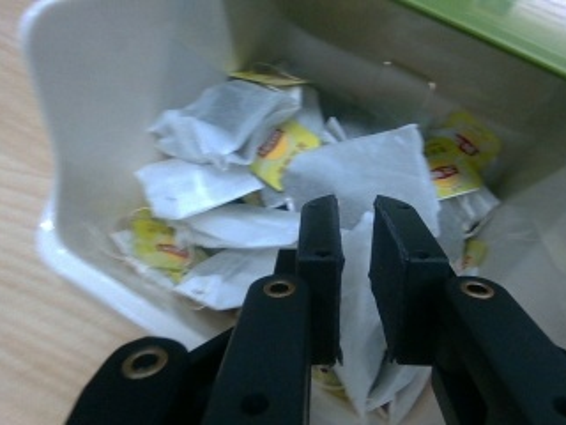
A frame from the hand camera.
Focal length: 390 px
Which one's nearer, the spot at column 432, row 124 or the spot at column 506, row 293?
Going with the spot at column 506, row 293.

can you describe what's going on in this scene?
a black two-fingered gripper is reaching over a white container full of white tea bags with yellow tags. the container sits on a light wooden surface, and there's a green edge at the top right.

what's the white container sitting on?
a light wooden surface

Which is further into the scene, the box near column 101, row 107 or the white tea bag near column 367, row 177?
I'd go with the white tea bag.

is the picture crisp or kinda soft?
kinda soft and a bit blurry

The white tea bag near column 367, row 177 is how far from the spot at column 4, row 54 (centimetres)?
That's roughly 25.4 cm.

